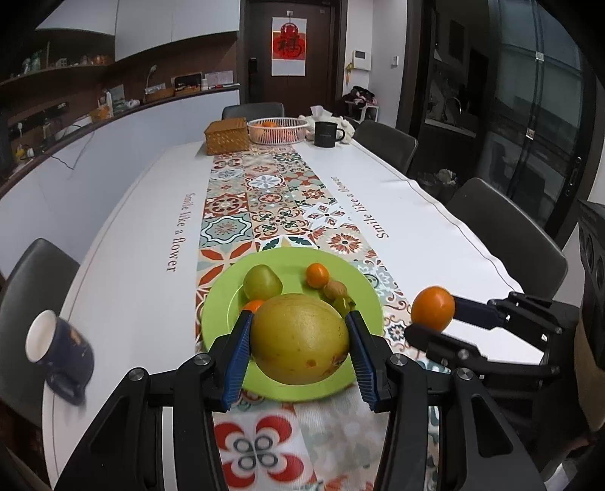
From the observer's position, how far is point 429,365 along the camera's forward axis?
0.752ft

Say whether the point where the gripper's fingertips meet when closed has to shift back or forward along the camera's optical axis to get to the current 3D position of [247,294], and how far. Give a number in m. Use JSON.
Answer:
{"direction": "forward", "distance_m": 0.138}

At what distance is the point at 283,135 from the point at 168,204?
52.3cm

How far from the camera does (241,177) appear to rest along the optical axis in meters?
0.59

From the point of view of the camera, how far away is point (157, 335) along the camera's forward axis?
249 millimetres

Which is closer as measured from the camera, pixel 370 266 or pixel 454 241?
pixel 370 266

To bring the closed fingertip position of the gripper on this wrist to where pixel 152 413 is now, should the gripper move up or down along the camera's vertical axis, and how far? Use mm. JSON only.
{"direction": "down", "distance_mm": 19}

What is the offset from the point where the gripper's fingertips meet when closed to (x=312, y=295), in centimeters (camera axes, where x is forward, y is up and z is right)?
(17.2, -1.7, 1.7)

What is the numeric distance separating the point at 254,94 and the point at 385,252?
7.118ft

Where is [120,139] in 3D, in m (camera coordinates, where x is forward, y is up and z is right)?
(1.089, 0.810, -1.232)

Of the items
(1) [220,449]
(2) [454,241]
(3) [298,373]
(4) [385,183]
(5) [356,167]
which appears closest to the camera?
(3) [298,373]

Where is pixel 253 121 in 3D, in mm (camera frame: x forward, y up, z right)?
(878, 589, -204)

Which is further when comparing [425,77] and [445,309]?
[425,77]

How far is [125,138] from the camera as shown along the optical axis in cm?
116.1

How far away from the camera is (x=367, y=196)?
52.8 centimetres

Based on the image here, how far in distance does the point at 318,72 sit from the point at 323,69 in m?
0.06

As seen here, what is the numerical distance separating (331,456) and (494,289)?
385mm

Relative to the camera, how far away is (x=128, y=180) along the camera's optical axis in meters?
1.25

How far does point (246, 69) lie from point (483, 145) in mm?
1958

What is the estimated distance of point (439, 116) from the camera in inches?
79.40

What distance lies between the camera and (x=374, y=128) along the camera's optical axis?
0.82 meters

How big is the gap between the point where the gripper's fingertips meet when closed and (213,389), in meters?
0.07

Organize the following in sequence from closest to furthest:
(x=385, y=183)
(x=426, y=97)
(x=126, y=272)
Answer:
(x=126, y=272), (x=385, y=183), (x=426, y=97)

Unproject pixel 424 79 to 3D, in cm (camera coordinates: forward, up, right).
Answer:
(124.6, 141.5, 99.6)

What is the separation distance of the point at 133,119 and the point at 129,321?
1840 mm

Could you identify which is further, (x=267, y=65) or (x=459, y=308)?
(x=267, y=65)

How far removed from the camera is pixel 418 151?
171.5cm
